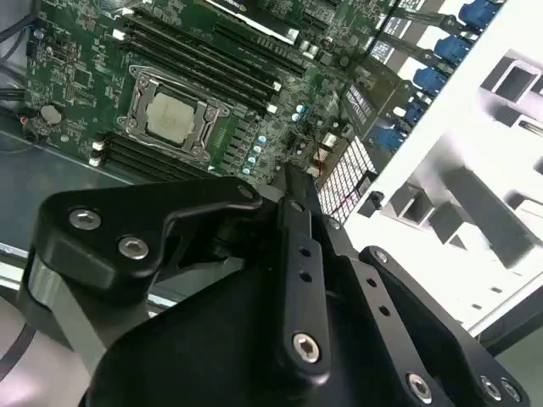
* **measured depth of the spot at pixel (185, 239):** 10 cm
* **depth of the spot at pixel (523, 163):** 37 cm
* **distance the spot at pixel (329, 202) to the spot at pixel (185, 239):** 21 cm
